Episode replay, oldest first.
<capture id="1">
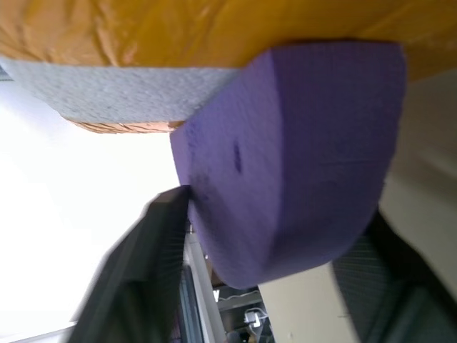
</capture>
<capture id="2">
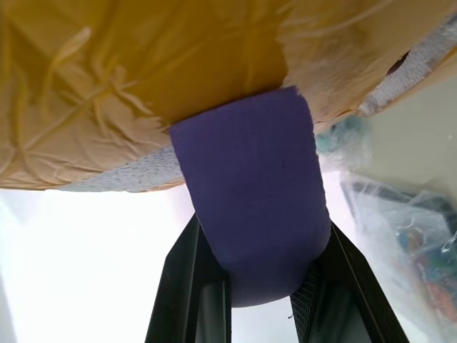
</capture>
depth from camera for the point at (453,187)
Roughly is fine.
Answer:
Looks like 28 centimetres.
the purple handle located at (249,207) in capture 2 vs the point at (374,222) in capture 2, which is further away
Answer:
the point at (374,222) in capture 2
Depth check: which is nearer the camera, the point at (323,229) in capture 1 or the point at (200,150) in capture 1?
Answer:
The point at (323,229) in capture 1, I think.
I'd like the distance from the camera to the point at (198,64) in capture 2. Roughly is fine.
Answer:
Its depth is about 5 centimetres.
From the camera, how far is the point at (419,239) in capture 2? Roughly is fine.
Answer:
That's 33 centimetres.
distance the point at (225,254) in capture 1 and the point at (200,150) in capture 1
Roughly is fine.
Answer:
roughly 3 centimetres
